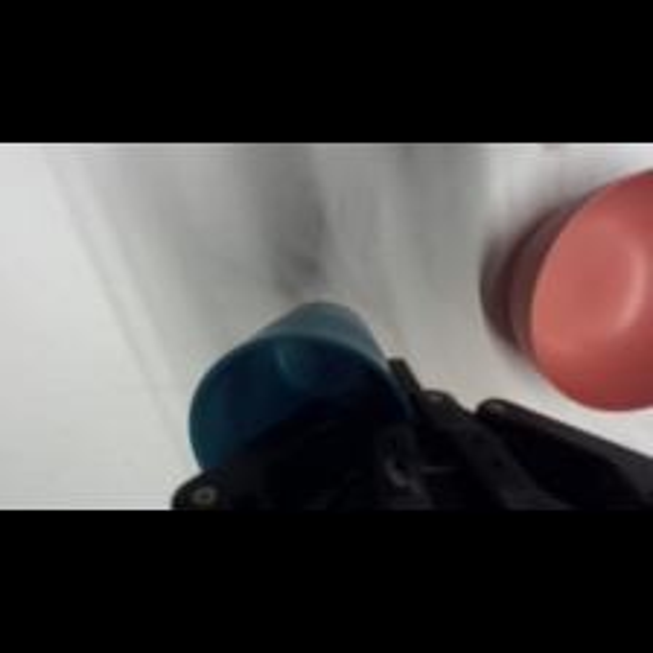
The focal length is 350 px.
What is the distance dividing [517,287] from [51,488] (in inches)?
16.57

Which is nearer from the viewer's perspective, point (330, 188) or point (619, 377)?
point (330, 188)

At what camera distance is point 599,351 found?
307 mm

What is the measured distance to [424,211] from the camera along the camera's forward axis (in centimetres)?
27.2

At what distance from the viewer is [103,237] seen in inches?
10.11

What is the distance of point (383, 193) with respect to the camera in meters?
0.27

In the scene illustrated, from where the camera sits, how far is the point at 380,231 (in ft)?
0.90

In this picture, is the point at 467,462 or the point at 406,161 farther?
the point at 406,161

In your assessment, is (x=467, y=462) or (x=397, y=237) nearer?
(x=467, y=462)

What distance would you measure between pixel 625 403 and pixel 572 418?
0.218 ft

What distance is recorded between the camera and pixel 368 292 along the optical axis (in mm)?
285

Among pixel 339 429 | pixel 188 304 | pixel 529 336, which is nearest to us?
pixel 339 429

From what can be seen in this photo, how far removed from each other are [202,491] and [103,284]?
241mm

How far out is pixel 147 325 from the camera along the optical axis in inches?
10.86

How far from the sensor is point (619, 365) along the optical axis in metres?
0.30

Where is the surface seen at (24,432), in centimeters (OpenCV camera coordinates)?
(-24.9, 8.4, 29.0)

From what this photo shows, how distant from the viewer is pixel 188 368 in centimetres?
28.8

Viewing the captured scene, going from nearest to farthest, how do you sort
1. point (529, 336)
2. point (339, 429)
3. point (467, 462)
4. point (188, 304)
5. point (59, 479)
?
point (467, 462) → point (339, 429) → point (529, 336) → point (188, 304) → point (59, 479)

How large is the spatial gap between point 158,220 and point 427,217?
0.659 ft

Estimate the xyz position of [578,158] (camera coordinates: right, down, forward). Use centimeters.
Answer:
(19.4, -13.4, 27.3)

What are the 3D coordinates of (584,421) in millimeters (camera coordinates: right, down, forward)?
(244, 86, 336)

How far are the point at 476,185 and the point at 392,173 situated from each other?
0.220ft

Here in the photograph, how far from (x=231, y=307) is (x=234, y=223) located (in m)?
0.06
